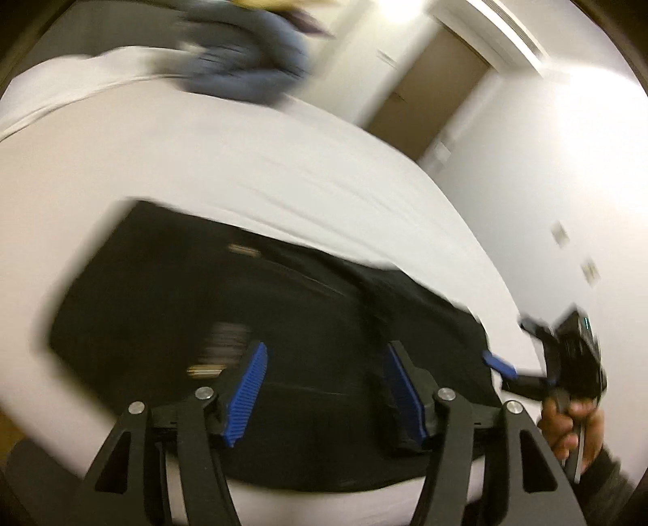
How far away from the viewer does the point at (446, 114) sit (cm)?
207.9
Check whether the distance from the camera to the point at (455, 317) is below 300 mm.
No
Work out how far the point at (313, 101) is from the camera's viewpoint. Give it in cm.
180.3
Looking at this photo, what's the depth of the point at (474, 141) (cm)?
191.8
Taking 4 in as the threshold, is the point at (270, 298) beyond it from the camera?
Yes
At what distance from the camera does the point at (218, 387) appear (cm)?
7.7
